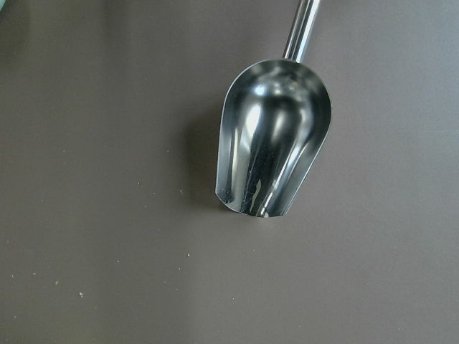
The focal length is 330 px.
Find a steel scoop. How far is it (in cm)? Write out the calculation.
Position in the image: (276, 116)
Edges: (225, 98), (330, 114)
Apparent size = √((330 − 225)² + (114 − 98)²) = 106 px
True size ≈ 9.6 cm
Depth = focal length × true size / apparent size = 330 × 9.6 / 106 = 29.9 cm
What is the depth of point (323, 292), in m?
0.330
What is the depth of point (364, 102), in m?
0.340
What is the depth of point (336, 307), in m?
0.329
